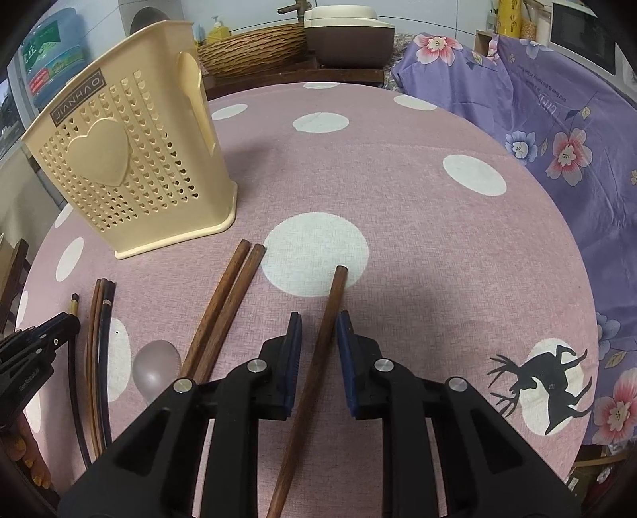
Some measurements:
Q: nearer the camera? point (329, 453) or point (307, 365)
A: point (329, 453)
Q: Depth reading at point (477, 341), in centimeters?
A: 11.3 centimetres
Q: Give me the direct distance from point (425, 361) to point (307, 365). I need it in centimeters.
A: 6.3 centimetres
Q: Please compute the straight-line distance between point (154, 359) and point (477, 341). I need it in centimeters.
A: 19.7 centimetres
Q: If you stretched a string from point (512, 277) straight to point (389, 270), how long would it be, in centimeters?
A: 9.4 centimetres
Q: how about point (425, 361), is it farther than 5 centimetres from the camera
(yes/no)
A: yes
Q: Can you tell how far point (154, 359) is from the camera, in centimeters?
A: 12.1 centimetres
